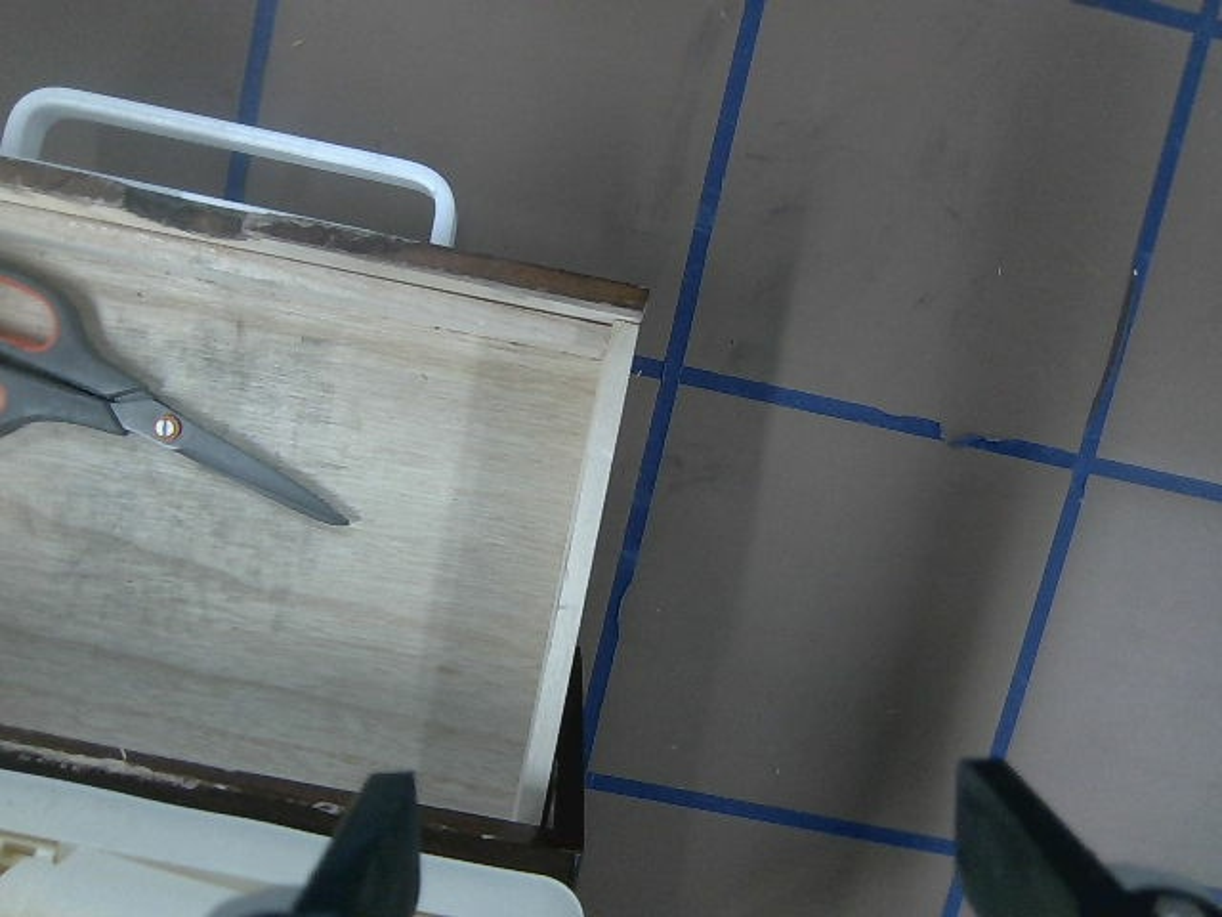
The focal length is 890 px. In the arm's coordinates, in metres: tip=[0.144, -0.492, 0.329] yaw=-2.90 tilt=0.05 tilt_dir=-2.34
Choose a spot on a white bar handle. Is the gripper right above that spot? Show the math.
White bar handle: pixel (41, 109)
Where the gripper would land: (616, 521)
Gap right in the image: about -0.212 m
Gap up in the image: about 0.178 m
Image right, in the arm's axes = (cos(yaw), sin(yaw)) = (cos(-2.90), sin(-2.90)) = (-0.971, -0.239)
Image up, in the arm's axes = (-sin(yaw), cos(yaw)) = (0.239, -0.971)
Move = gap right * image right + gap up * image up = -0.212 * (-0.971, -0.239) + 0.178 * (0.239, -0.971) = (0.248, -0.122) m
New position = tip + move = (0.144, -0.492) + (0.248, -0.122) = (0.392, -0.614) m
Distance to move = sqrt(0.248^2 + (-0.122)^2) = 0.276 m
Lined up (within 0.02 m)? 0.276 >= 0.02, so no
